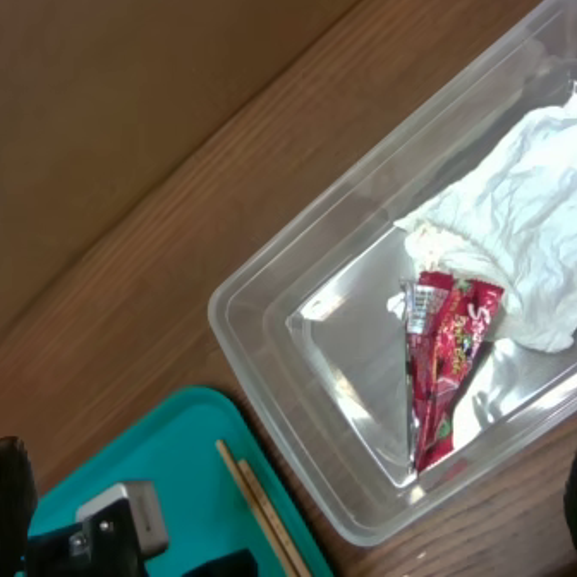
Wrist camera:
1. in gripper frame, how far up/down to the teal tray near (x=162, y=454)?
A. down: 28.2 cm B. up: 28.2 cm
A
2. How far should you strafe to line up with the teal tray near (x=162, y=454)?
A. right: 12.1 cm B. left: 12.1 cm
B
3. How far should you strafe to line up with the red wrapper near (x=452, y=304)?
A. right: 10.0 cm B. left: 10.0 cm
A
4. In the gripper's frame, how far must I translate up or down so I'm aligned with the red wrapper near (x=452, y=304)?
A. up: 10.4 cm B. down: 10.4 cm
B
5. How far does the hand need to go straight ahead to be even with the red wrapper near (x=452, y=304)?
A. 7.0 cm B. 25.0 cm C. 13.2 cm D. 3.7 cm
B
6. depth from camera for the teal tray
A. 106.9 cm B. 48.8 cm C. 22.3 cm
B
